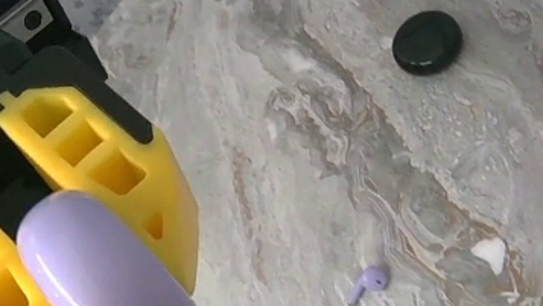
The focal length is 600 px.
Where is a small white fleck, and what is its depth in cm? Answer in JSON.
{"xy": [487, 253], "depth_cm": 35.6}
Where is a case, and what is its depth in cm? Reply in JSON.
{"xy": [110, 288], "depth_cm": 11.8}
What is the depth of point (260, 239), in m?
0.462
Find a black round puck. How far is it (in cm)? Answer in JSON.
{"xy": [426, 43], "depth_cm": 41.6}
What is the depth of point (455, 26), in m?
0.412
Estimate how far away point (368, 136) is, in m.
0.439
